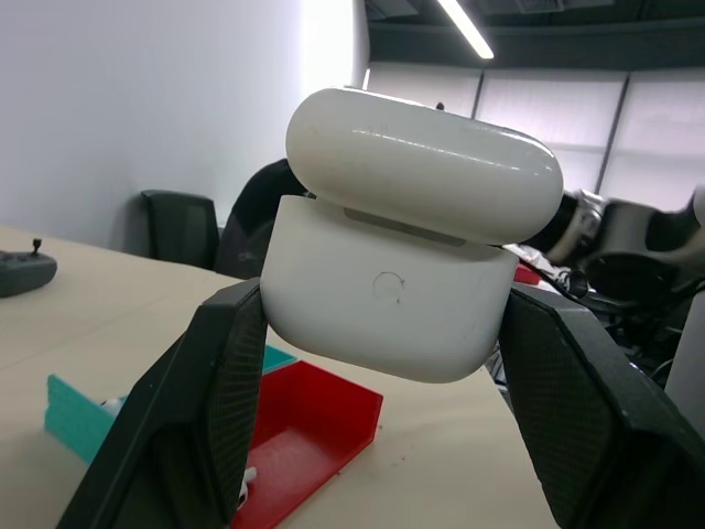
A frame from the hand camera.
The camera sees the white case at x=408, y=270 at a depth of 8.6 cm.
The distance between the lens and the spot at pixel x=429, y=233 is 8.7 cm.
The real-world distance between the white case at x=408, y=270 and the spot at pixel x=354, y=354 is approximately 2.0 cm.
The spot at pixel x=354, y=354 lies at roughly 9.0 cm from the camera.
